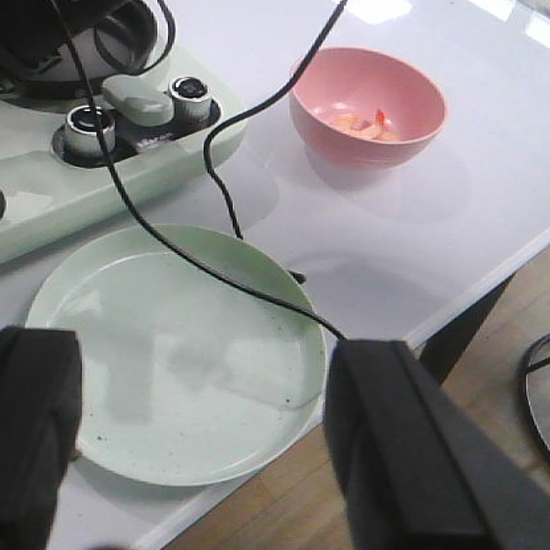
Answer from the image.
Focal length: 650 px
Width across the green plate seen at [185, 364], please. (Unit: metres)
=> 0.178 m.
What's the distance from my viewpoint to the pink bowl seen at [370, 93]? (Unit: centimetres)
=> 60.0 cm.
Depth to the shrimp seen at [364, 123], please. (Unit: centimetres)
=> 58.8 cm.
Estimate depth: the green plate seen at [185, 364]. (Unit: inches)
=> 16.1 in.
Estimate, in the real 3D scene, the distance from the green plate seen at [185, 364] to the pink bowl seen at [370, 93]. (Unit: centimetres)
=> 32.9 cm.
